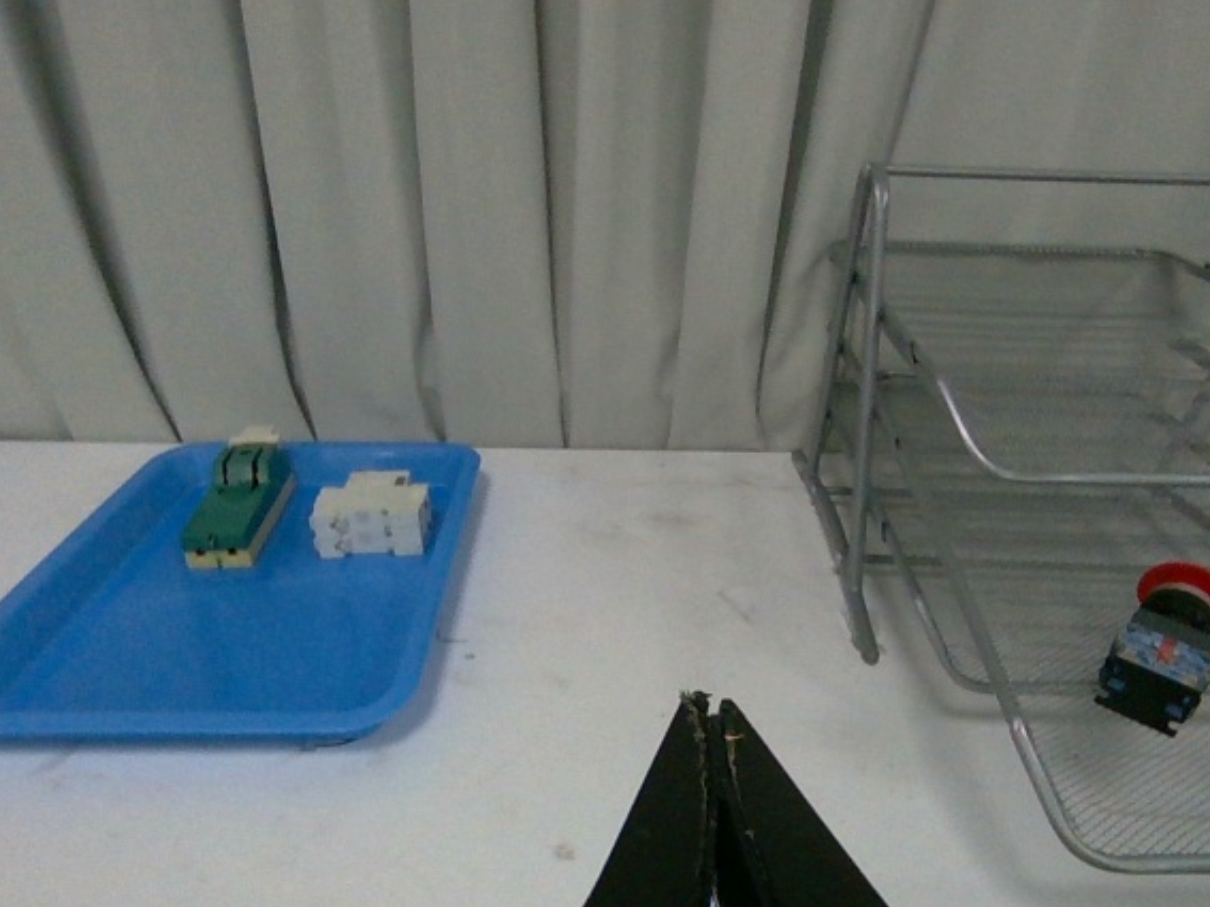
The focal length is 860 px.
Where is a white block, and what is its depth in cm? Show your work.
Location: (372, 517)
Endpoints: (312, 515), (429, 512)
Size in the image = sqrt((429 - 312)^2 + (515 - 512)^2) = 117 px
Real size ≈ 8.1 cm
Depth = focal length * real size / size in the image = 860 * 8.1 / 117 = 59.5 cm
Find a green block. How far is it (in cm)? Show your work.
Location: (233, 508)
Endpoints: (208, 493), (273, 524)
Size in the image = sqrt((273 - 208)^2 + (524 - 493)^2) = 72 px
Real size ≈ 5.4 cm
Depth = focal length * real size / size in the image = 860 * 5.4 / 72 = 64.5 cm
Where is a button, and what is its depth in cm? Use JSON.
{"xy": [1166, 649], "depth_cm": 34.2}
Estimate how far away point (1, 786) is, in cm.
42.6
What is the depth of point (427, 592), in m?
0.527
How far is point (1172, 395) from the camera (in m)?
0.619
